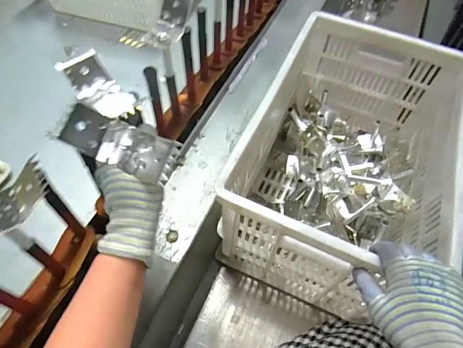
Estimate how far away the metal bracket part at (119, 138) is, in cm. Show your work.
Edge pixels: (65, 122), (176, 167)
Real span ≈ 12.3 cm
Span in pixels = √((176 - 65)² + (167 - 122)²) = 120 px
Focal length ≈ 340 px
Depth = focal length · real span / span in pixels = 340 · 12.3 / 120 = 34.9 cm
